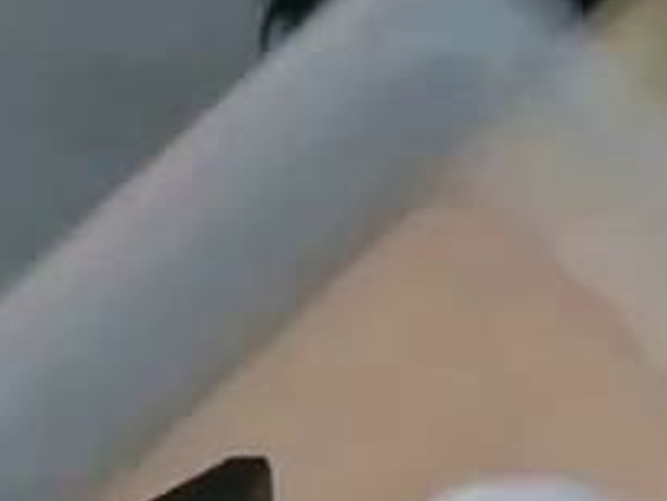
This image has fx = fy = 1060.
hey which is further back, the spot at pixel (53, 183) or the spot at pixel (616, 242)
spot at pixel (53, 183)
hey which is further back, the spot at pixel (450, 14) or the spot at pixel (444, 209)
spot at pixel (444, 209)
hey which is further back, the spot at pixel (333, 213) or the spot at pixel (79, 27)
spot at pixel (79, 27)
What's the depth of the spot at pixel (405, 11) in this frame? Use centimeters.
16.6
